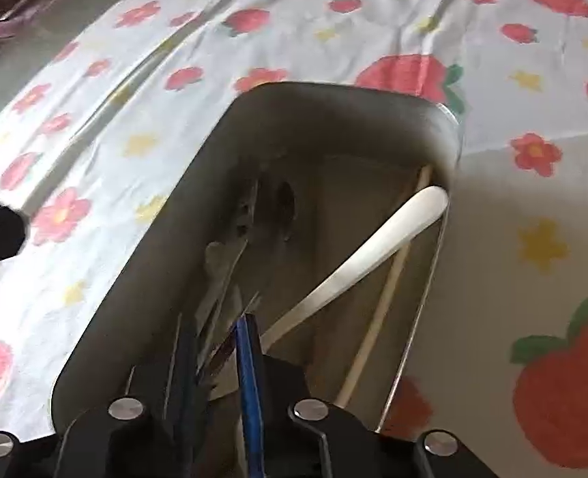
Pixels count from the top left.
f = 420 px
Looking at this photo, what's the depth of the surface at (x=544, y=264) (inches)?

About 7.5 inches.

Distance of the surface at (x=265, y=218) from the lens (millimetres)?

About 237 millimetres.

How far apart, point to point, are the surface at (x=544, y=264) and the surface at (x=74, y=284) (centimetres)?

About 27.4 centimetres.

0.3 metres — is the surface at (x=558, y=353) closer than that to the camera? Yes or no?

Yes.

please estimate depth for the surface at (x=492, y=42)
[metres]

About 0.295 metres.

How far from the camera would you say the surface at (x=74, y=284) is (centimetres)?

About 23.9 centimetres.

